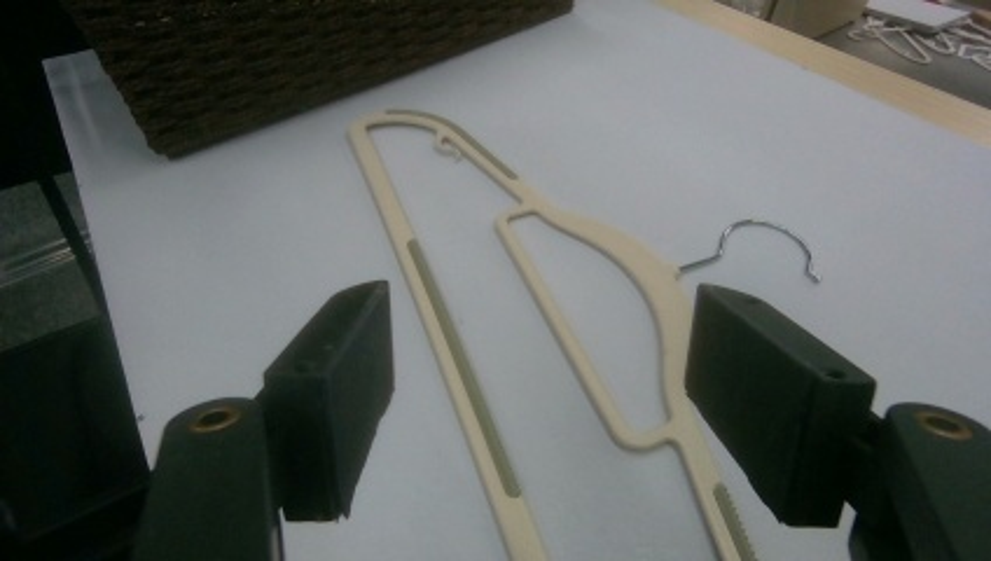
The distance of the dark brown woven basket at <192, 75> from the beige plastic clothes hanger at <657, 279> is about 30.7 centimetres.
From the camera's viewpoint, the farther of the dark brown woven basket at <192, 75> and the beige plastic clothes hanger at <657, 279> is the dark brown woven basket.
